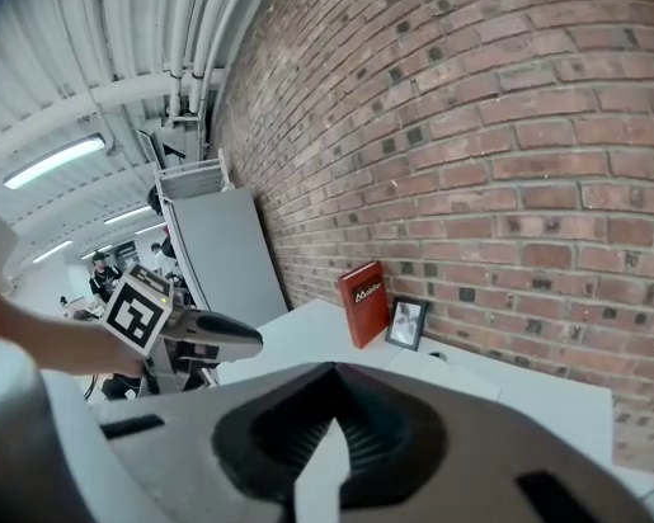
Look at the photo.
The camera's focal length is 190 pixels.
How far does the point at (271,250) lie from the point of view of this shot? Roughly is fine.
56 inches.
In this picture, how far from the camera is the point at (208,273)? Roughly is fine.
42 inches.
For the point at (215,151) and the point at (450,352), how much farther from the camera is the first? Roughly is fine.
60 inches.
